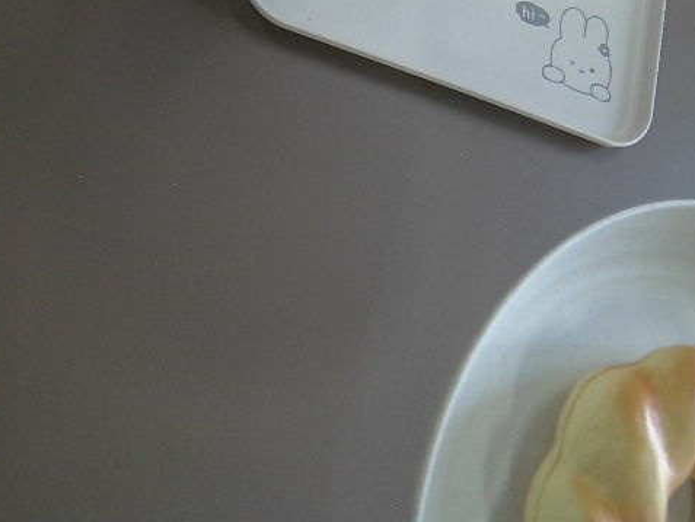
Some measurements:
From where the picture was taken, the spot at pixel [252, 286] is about 387 millimeters away.
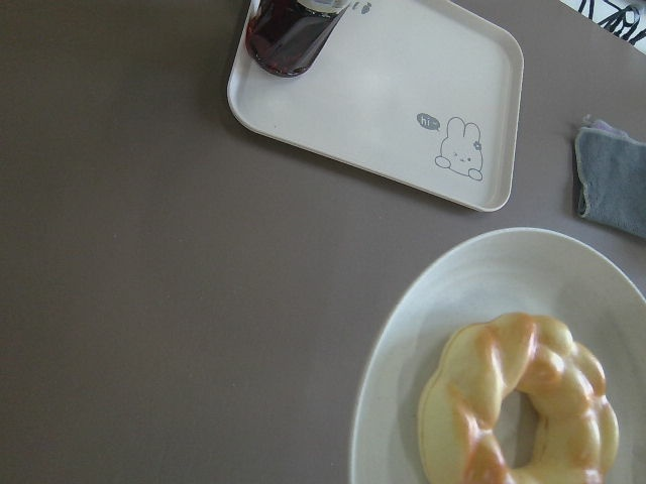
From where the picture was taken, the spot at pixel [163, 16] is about 404 millimeters away.
